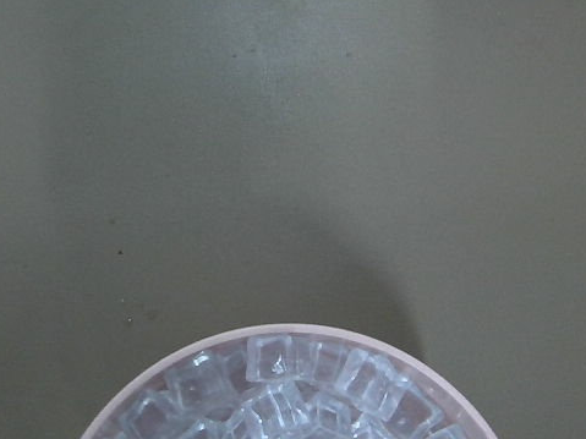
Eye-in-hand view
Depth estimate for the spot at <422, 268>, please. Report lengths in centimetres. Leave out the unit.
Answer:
32.6
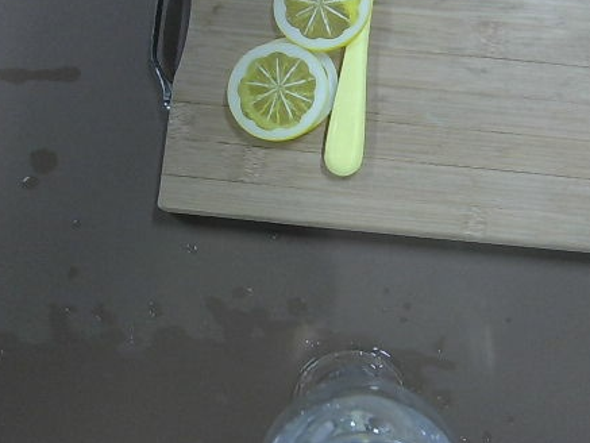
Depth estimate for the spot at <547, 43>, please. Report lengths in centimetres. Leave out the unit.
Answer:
36.5
